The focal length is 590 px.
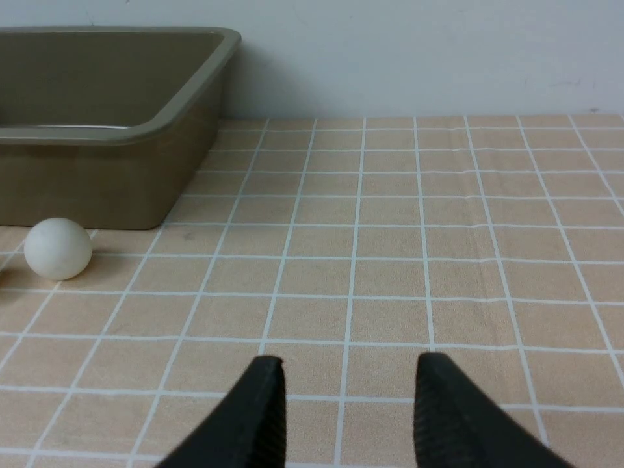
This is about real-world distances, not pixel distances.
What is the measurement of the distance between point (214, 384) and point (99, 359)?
0.234ft

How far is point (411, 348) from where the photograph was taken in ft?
1.076

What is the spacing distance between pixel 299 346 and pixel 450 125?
0.317 m

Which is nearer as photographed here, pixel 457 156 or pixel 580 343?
pixel 580 343

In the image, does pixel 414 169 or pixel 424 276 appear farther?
pixel 414 169

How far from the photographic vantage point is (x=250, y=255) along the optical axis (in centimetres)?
40.8

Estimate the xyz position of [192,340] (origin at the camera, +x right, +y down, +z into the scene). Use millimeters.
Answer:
(-69, 62, 344)

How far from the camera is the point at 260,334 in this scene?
0.344 m

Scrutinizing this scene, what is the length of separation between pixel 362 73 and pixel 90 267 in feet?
1.014

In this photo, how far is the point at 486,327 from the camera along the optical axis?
1.106ft

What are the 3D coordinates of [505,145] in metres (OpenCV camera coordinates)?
(0.172, -0.079, 0.522)

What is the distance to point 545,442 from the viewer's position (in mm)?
273

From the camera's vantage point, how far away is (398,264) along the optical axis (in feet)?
1.284

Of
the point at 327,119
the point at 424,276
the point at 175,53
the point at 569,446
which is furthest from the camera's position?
the point at 327,119

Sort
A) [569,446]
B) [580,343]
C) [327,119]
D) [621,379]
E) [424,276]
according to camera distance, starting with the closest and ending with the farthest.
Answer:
[569,446] → [621,379] → [580,343] → [424,276] → [327,119]

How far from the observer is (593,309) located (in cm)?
34.4

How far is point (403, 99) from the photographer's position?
0.577 m

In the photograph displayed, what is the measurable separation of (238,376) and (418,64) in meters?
0.362

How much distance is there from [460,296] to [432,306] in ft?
0.067

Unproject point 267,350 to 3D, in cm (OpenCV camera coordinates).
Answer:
(-2.5, 6.6, 33.3)

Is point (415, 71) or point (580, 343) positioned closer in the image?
point (580, 343)

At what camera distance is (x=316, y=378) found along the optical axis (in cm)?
31.4

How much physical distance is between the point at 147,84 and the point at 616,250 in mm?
428
